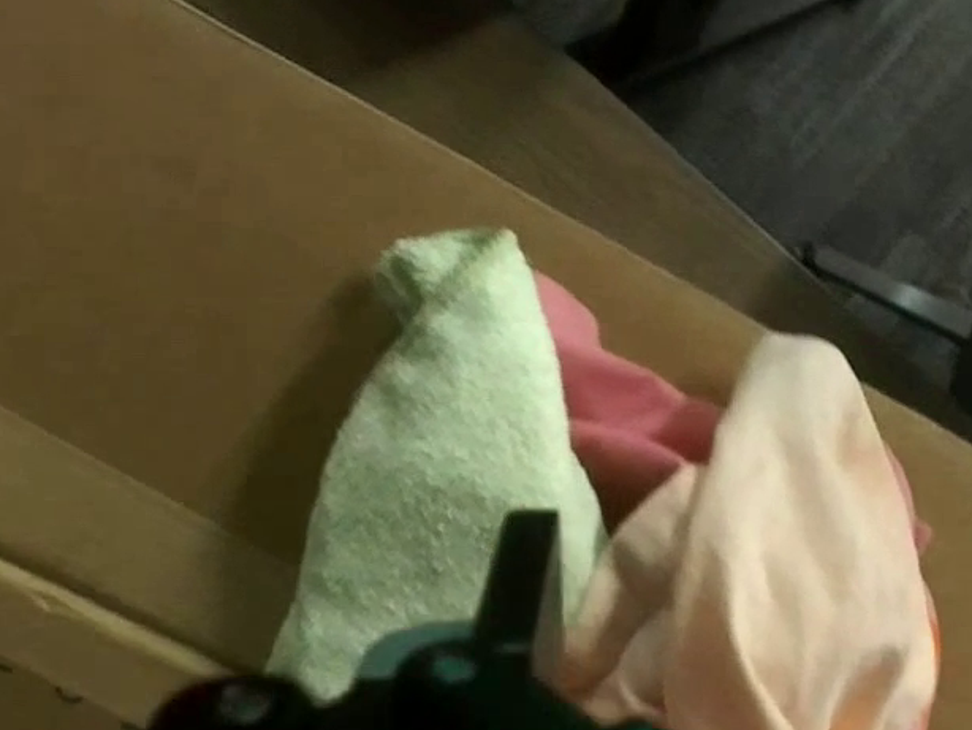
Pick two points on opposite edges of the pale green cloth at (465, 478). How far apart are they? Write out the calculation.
Actual size ≈ 7.8 cm
Edges: (334, 443), (599, 515)
Apparent size = √((599 − 334)² + (515 − 443)²) = 275 px
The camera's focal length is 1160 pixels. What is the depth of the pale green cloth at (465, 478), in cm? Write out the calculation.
Depth = focal length × actual size / apparent size = 1160 × 7.8 / 275 = 32.9 cm
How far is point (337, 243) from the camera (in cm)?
36.8
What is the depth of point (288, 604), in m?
0.368
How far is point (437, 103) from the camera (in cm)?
63.2
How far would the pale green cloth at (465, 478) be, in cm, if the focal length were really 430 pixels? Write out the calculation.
Depth = focal length × actual size / apparent size = 430 × 7.8 / 275 = 12.2 cm
